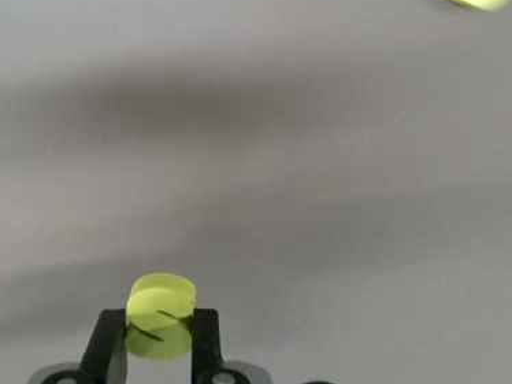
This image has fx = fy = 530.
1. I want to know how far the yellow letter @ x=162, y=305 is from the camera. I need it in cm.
14.6 centimetres
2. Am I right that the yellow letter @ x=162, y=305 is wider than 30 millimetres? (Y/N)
N
